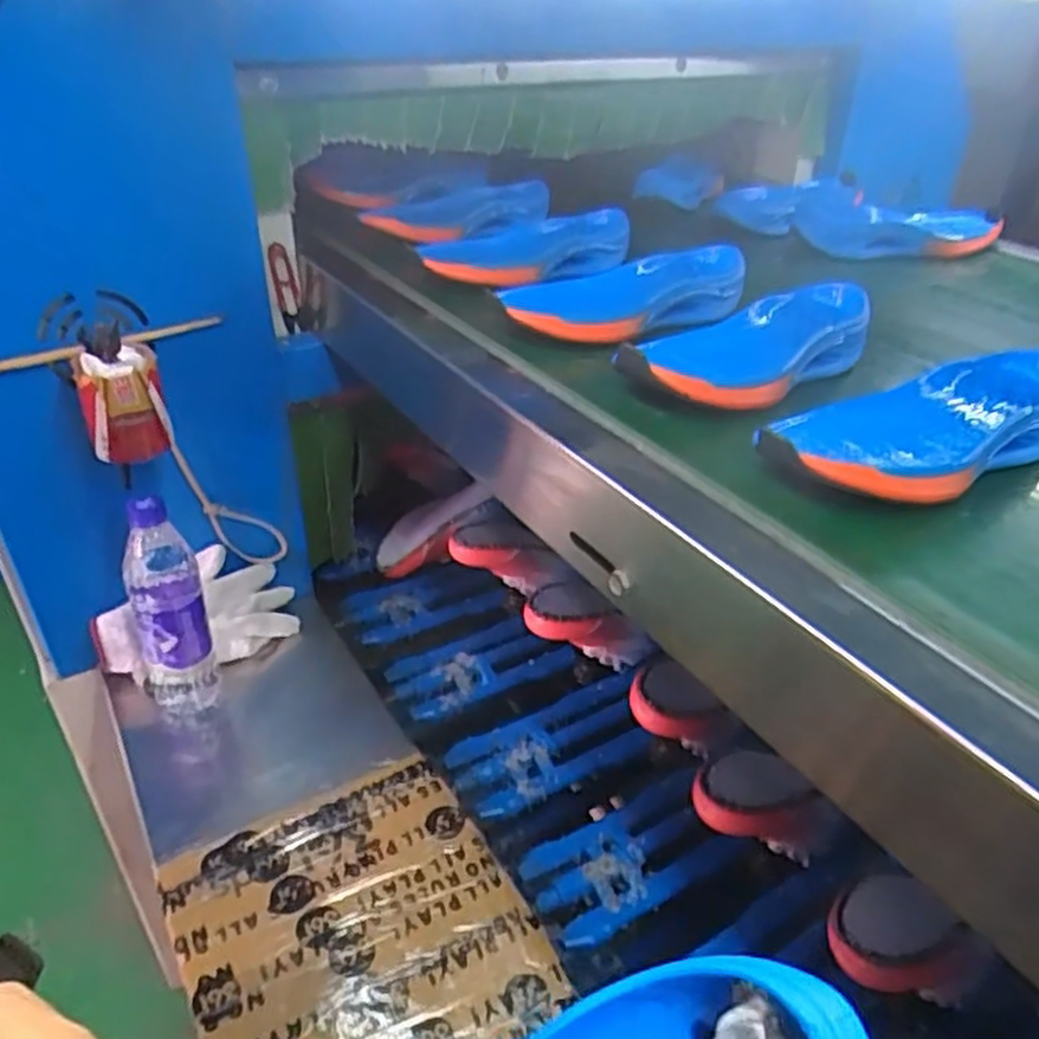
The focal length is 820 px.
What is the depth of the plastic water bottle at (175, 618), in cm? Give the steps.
Edge pixels: (146, 497), (188, 711)
Real size ~ 20.5 cm
Size in pixels = sqrt((188 - 146)**2 + (711 - 497)**2) = 218 px
Depth = focal length * real size / size in pixels = 820 * 20.5 / 218 = 77.1 cm
